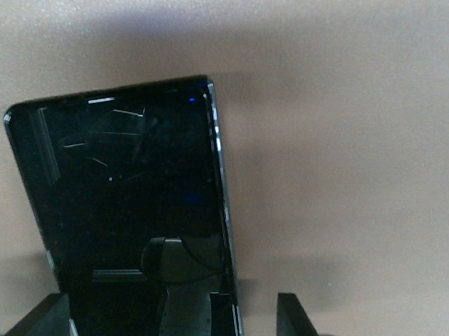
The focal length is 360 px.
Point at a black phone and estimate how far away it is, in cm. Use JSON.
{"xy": [120, 164], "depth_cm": 12.3}
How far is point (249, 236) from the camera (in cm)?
14.7
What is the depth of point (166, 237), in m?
0.133
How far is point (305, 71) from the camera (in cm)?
12.3
